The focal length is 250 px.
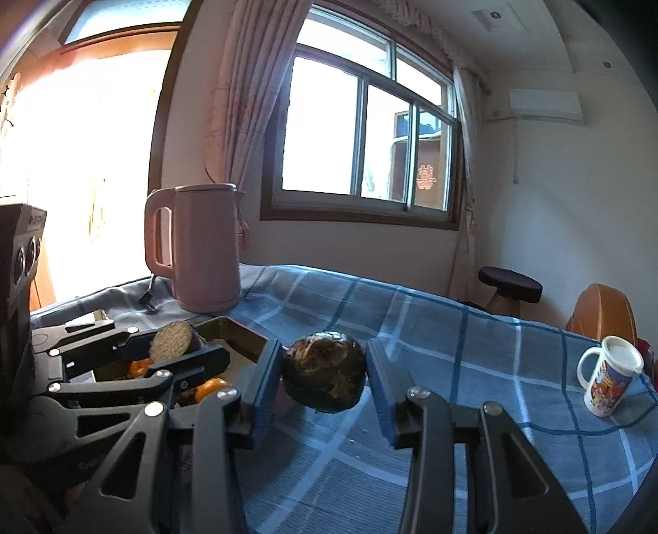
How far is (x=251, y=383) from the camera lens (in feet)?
0.280

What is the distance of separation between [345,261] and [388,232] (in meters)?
0.401

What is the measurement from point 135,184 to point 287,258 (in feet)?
2.897

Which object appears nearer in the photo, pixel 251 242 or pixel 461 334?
pixel 461 334

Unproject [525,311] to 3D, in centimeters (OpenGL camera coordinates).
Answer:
(188.9, -28.0, -174.5)

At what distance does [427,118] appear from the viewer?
1701 millimetres

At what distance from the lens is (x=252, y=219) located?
115.3cm

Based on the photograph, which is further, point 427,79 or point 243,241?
point 427,79

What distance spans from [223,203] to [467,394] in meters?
0.473

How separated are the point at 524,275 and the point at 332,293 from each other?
7.316ft

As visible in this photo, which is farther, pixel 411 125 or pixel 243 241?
pixel 411 125

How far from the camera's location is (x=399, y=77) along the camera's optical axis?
1442 mm

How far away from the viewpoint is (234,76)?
2.532 ft

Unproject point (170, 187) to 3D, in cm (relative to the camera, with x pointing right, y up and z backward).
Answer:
(-66.6, 41.5, -91.0)

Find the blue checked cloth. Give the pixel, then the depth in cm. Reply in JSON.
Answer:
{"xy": [472, 357], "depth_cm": 31.4}

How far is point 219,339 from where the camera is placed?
32.1 cm

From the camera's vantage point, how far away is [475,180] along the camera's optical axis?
1.934m

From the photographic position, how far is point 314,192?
1.351 meters
